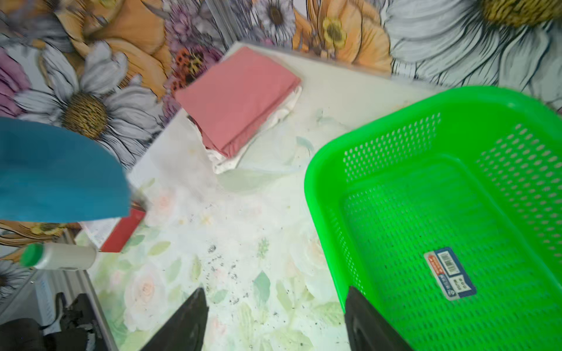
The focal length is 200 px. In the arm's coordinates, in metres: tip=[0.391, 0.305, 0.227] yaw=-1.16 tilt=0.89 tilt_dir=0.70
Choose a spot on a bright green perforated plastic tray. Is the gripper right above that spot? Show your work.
Bright green perforated plastic tray: pixel (447, 174)
Going straight down, the gripper lands at: (325, 277)
Gap right in the image ~ 0.191 m
Gap up in the image ~ 0.137 m
Image right, in the arm's axes = (cos(yaw), sin(yaw)) = (cos(-1.16), sin(-1.16)) = (0.399, -0.917)
Image up, in the arm's axes = (-sin(yaw), cos(yaw)) = (0.917, 0.399)
Move = gap right * image right + gap up * image up = 0.191 * (0.399, -0.917) + 0.137 * (0.917, 0.399) = (0.202, -0.120) m
Goal = tip + move = (0.391, 0.305) + (0.202, -0.120) = (0.593, 0.185) m
Distance to move = sqrt(0.202**2 + (-0.120)**2) = 0.235 m
Lined up (within 0.02 m)? 0.235 >= 0.02, so no
